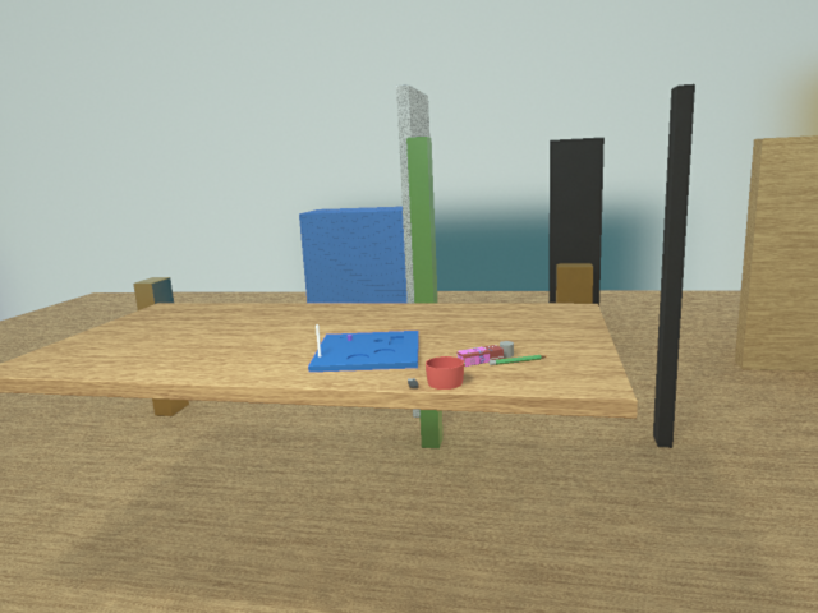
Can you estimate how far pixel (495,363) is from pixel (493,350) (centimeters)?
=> 3 cm
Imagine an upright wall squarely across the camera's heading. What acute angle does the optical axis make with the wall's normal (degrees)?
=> 14°
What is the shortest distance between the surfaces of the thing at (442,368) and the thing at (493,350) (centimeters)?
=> 5 cm
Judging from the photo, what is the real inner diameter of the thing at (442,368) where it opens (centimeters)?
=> 6 cm
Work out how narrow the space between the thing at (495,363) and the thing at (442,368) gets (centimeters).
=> 8 cm
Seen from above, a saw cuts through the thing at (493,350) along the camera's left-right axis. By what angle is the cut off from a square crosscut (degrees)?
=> 69°
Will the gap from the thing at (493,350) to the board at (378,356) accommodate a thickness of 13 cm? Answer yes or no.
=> no
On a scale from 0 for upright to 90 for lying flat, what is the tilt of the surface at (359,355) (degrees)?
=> 88°
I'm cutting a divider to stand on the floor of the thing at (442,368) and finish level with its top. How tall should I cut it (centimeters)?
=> 3 cm
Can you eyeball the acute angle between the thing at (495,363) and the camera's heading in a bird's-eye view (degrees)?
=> 79°
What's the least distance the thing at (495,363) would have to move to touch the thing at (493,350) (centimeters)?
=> 1 cm
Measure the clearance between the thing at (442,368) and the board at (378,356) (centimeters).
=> 6 cm
